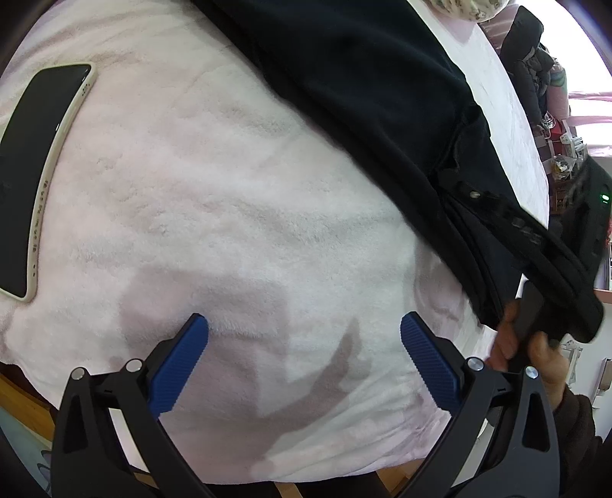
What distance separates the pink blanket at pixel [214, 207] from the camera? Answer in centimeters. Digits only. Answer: 11.7
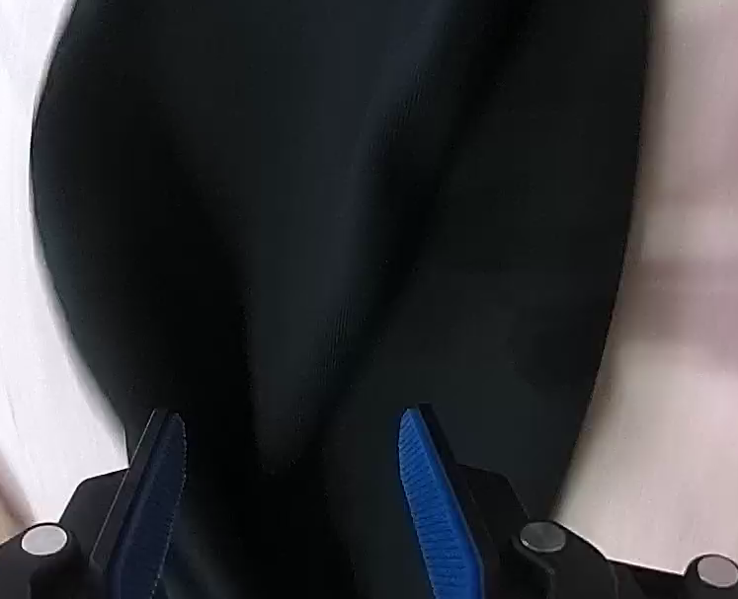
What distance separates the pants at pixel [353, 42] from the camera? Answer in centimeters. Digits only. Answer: 14.0
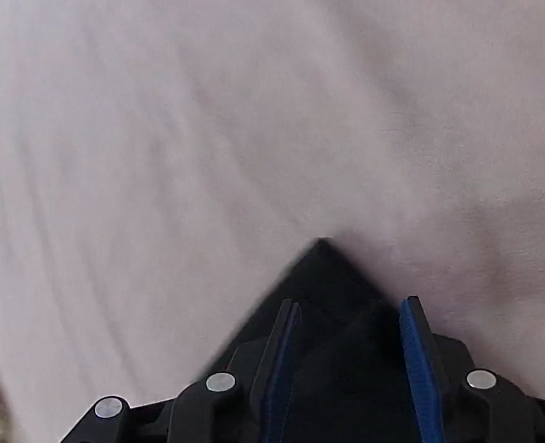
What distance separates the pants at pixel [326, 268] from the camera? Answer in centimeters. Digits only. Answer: 16.5
